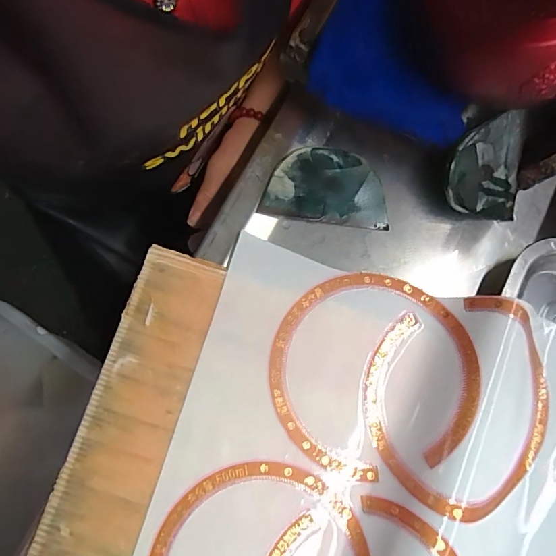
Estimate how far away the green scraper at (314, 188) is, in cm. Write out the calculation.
Endpoints: (256, 207), (388, 224)
Actual size ~ 10.2 cm
Size in pixels = sqrt((388 - 256)**2 + (224 - 207)**2) = 133 px
Focal length ~ 420 px
Depth = focal length * actual size / size in pixels = 420 * 10.2 / 133 = 32.2 cm
